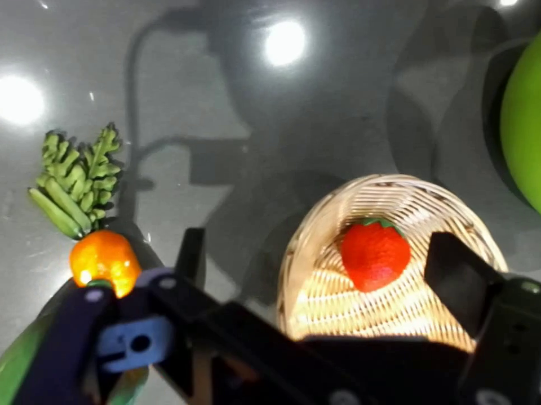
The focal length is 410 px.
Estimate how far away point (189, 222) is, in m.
0.295
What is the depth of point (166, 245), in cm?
29.3
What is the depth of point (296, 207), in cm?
30.7
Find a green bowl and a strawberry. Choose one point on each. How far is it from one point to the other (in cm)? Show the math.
Green bowl: pixel (533, 118), depth ≈ 25.4 cm
Strawberry: pixel (375, 246), depth ≈ 26.6 cm
Offset in the image plane ≈ 12.2 cm
Depth offset = 26.6 − 25.4 = 1.2 cm
Total distance = √(offset in the image plane² + depth offset²) = √(12.2² + 1.2²) = 12.3 cm
